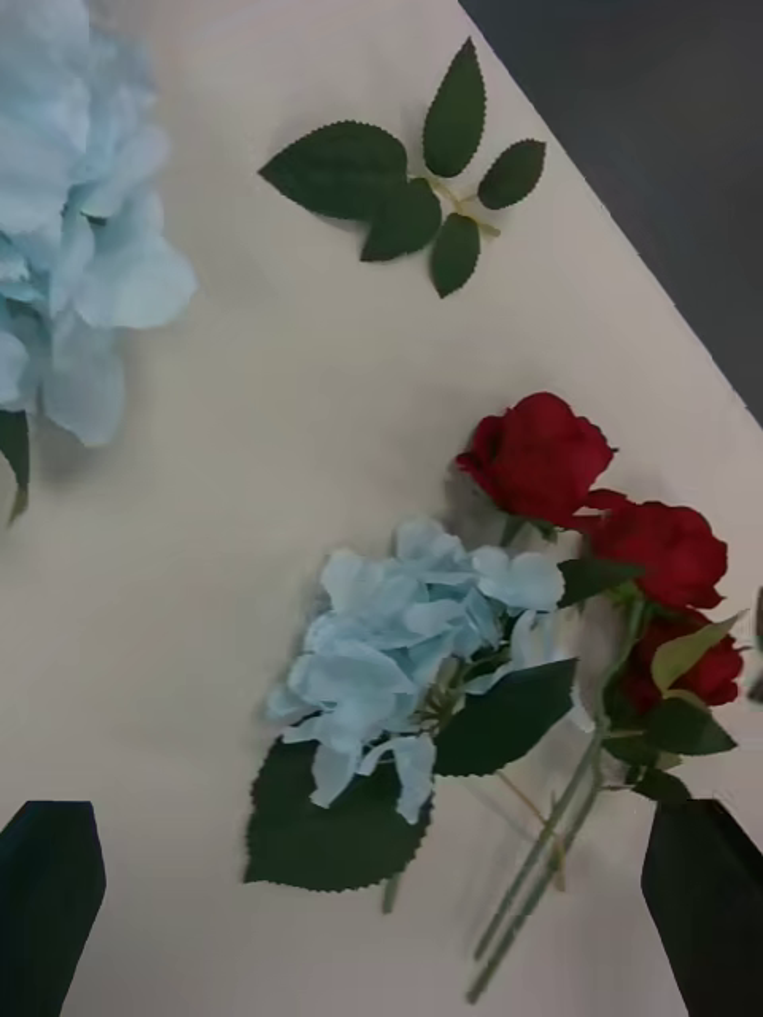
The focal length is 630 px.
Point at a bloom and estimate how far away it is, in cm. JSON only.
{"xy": [539, 456], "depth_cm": 32.6}
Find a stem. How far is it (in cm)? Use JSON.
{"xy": [541, 884], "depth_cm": 43.3}
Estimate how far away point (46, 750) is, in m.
0.27
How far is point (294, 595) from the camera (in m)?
0.32
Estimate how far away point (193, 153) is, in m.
0.28
